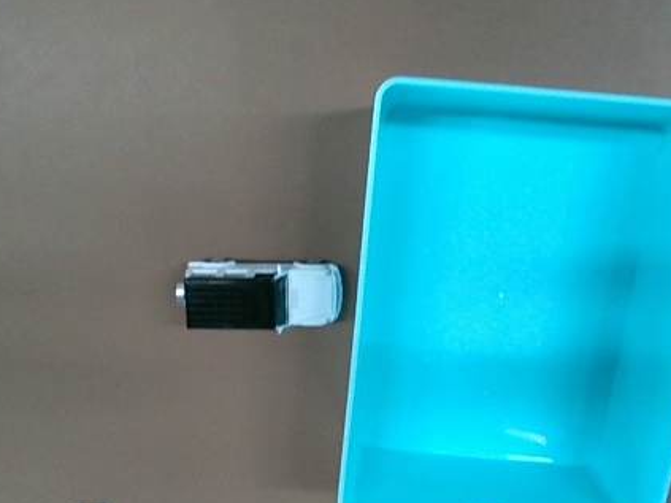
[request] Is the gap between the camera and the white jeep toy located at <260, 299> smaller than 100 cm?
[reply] yep
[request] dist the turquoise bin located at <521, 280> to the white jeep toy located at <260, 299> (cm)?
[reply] They're about 20.3 cm apart.
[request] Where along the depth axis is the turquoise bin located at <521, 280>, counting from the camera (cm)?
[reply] Approximately 47.9 cm.
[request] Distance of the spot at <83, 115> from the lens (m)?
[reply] Close to 0.439 m.
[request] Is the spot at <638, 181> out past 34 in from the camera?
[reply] nope
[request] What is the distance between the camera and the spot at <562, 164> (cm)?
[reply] Looks like 45.6 cm.
